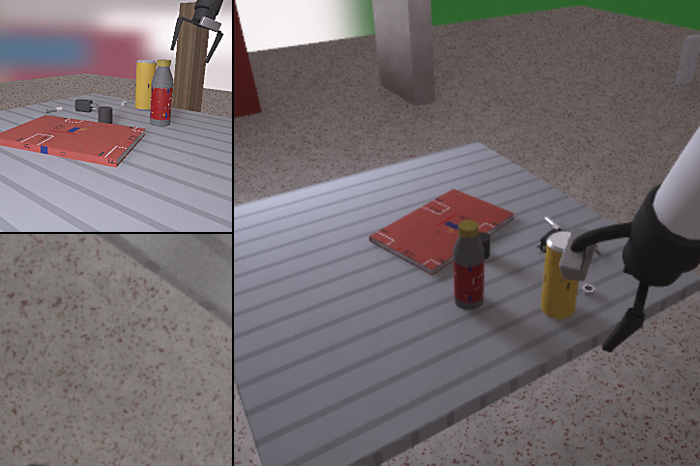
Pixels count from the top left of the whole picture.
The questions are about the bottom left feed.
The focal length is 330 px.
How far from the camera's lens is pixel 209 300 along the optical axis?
0.225m

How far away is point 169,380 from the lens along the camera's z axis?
0.868 meters

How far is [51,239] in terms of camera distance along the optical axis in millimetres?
811

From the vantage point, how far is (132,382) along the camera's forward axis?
2.819ft

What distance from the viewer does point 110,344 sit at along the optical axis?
0.846m
